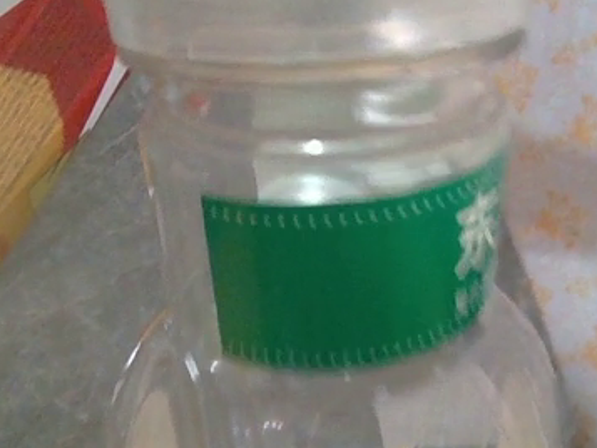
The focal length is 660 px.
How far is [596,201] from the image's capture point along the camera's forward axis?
0.62m

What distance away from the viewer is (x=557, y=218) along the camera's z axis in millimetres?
647

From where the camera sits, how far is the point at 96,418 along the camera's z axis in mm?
319

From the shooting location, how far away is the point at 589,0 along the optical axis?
1.953 feet

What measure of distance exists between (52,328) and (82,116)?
103 mm

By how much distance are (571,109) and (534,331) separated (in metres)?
0.22

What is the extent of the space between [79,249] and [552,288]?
0.49 m

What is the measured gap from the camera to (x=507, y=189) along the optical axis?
0.68 meters

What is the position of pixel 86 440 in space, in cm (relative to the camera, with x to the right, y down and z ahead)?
(-10.3, 10.5, 31.3)

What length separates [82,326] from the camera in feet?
1.08

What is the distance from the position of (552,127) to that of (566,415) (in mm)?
293

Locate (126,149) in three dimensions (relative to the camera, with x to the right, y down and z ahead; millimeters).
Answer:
(-97, -41, 379)

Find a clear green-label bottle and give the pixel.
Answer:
(341, 278)

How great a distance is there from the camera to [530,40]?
2.090 ft

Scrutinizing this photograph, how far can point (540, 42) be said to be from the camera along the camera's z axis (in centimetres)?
63.1
